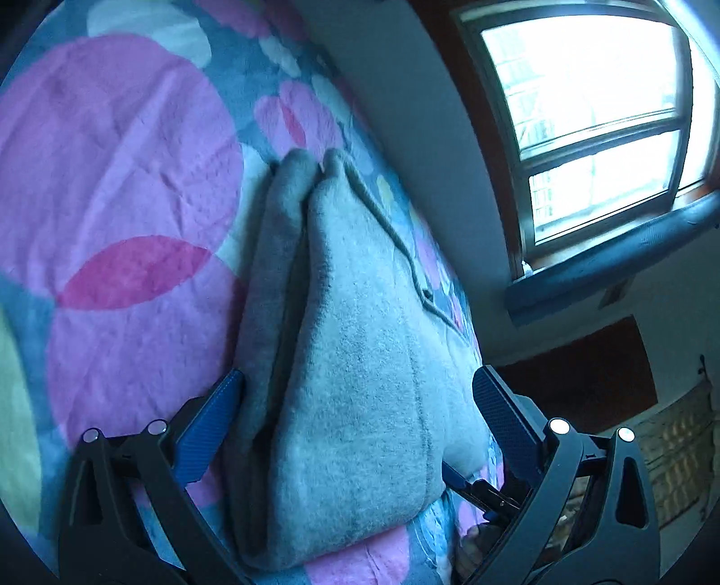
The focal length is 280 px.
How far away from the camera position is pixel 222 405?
90mm

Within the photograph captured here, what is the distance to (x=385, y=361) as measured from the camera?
6.89 inches

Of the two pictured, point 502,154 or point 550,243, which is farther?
point 550,243

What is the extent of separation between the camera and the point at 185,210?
114 mm

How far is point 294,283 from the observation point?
137 mm

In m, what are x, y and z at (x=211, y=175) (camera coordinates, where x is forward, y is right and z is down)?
(0.134, -0.085, -0.068)

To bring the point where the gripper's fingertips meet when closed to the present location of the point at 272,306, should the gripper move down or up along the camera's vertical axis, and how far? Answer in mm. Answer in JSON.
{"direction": "up", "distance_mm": 29}

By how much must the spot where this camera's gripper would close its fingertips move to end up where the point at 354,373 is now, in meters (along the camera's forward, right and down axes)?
(0.009, -0.002, 0.006)

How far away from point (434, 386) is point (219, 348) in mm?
201

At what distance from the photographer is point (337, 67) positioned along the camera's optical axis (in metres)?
0.433

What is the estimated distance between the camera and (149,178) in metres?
0.095

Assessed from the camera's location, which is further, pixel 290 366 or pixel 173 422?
pixel 290 366

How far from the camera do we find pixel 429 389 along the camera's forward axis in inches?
9.18

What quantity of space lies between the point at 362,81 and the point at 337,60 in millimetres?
74

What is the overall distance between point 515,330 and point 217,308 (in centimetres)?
205.1

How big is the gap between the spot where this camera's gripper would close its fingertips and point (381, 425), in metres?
0.044

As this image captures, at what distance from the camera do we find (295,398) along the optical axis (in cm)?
10.4

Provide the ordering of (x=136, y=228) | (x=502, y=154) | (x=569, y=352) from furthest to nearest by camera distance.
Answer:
(x=569, y=352) → (x=502, y=154) → (x=136, y=228)

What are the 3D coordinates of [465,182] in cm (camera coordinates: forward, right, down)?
(69.8, 29.7, -30.9)

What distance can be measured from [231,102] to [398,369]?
0.237m

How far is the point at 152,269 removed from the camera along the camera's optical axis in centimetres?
9.1

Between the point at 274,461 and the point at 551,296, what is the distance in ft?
4.381

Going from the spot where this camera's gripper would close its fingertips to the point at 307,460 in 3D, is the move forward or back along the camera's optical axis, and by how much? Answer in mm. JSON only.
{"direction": "back", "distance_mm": 34}

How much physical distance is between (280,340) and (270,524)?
0.263ft

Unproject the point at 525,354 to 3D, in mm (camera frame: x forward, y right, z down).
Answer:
(2203, 1533, 565)

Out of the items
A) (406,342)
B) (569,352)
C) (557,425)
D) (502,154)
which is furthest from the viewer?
(569,352)
